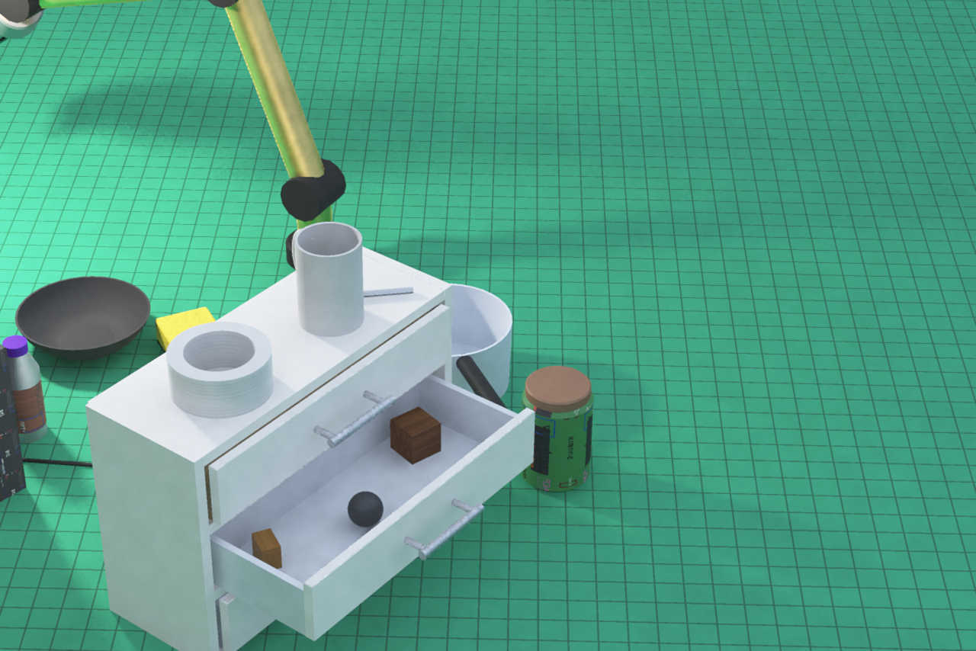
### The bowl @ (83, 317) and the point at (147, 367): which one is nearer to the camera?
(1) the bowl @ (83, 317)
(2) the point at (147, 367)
(2) the point at (147, 367)

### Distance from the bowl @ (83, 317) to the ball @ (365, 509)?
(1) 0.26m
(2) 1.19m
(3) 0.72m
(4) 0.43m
(3) 0.72m

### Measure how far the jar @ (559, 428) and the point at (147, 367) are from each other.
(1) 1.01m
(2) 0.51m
(2) 0.51m

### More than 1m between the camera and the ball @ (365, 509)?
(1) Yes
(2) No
(1) Yes

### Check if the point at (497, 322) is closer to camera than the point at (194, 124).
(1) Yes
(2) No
(1) Yes

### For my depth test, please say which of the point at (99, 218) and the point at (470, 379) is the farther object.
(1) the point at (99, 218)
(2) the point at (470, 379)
(1) the point at (99, 218)

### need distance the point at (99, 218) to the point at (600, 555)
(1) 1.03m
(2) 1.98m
(1) 1.03m

